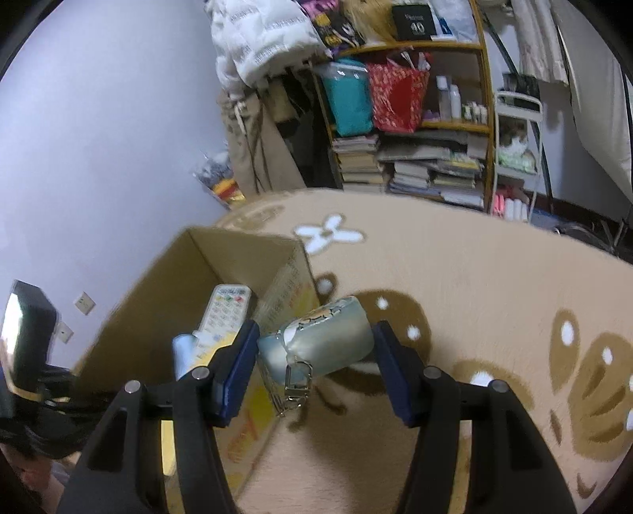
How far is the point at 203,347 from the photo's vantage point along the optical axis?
19.7 cm

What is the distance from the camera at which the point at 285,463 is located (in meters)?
0.152

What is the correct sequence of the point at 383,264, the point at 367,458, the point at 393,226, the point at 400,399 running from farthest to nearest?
the point at 393,226
the point at 383,264
the point at 367,458
the point at 400,399

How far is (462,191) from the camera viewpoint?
854mm

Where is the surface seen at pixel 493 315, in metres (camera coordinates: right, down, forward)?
(0.179, 0.053, 0.194)

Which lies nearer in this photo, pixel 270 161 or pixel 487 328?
pixel 487 328

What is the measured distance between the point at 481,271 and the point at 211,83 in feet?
4.599

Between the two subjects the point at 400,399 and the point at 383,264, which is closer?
the point at 400,399

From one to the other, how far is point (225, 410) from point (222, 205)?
1340 millimetres

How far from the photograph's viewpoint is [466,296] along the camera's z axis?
8.66 inches

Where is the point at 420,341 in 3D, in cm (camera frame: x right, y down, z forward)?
(9.7, 7.2, 20.2)

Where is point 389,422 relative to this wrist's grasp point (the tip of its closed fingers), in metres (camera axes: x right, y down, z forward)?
(0.058, 0.092, 0.030)

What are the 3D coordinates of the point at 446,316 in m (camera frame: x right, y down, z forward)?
(0.129, 0.053, 0.211)

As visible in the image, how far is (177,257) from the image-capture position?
8.86 inches

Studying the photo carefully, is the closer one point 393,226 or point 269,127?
point 393,226

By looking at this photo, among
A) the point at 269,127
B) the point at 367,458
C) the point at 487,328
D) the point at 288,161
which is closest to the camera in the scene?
the point at 367,458

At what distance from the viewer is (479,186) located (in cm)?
79.9

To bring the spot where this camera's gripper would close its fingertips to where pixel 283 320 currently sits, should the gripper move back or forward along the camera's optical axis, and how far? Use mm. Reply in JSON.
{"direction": "forward", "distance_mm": 37}

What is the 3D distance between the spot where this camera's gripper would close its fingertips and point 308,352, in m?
0.030

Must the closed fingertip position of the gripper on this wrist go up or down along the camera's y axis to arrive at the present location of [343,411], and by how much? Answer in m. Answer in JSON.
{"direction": "down", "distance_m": 0.088}

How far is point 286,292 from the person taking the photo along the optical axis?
0.533 ft

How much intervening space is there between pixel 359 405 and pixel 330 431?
1.32 inches

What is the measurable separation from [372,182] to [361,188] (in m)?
0.068

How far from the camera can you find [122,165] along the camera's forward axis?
77.1 cm

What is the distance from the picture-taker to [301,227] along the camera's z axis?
37.9cm

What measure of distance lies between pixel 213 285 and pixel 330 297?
141 mm

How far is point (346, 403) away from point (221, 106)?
1.183 m
